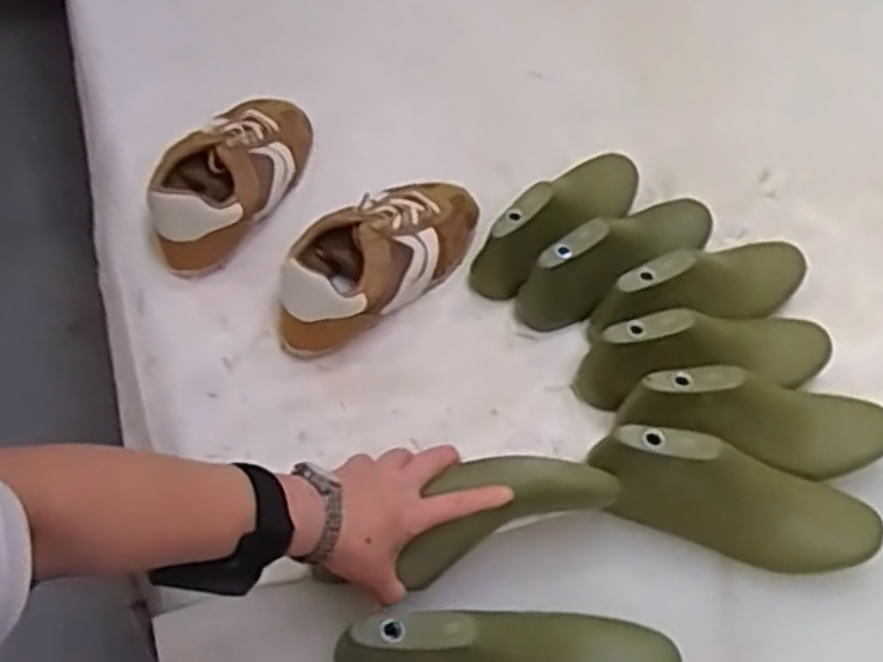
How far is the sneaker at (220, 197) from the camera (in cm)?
84.7
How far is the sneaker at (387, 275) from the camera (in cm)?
80.6
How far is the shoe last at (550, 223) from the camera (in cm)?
85.9
